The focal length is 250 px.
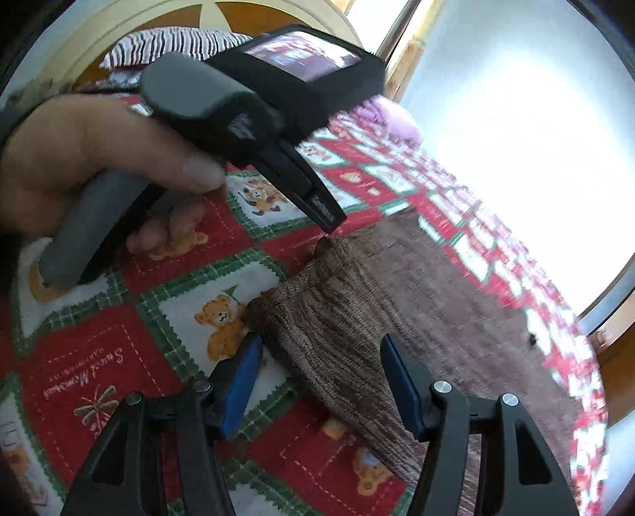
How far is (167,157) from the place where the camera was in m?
0.074

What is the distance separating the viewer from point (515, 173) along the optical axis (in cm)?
138.6

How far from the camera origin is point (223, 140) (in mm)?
80

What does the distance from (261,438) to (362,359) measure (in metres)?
0.069

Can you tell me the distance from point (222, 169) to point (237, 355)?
0.077 m

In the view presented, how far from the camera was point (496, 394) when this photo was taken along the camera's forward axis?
0.144 meters

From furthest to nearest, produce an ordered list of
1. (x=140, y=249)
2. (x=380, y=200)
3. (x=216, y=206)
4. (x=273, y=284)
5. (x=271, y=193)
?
(x=380, y=200) → (x=271, y=193) → (x=216, y=206) → (x=273, y=284) → (x=140, y=249)

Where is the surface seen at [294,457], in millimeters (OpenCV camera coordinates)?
(-11, 90, 85)

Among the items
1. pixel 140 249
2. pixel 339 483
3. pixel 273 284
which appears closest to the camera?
pixel 339 483

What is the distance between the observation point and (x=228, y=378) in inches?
3.01

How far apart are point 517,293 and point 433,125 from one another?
1856 mm

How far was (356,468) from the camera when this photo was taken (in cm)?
8.8

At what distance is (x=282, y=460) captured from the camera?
8.2 cm

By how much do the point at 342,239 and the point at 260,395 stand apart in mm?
132

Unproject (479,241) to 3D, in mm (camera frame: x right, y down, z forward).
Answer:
(330, -39, 425)

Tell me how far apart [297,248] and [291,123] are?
3.83 inches

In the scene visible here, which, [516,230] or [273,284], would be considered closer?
[273,284]

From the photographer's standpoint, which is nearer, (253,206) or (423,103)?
(253,206)

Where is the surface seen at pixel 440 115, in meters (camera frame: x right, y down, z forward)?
(0.997, -1.193, 1.601)

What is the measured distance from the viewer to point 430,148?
5.718 feet

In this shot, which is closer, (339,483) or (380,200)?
(339,483)

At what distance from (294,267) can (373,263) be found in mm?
67

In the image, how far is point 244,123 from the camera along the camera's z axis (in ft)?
0.260
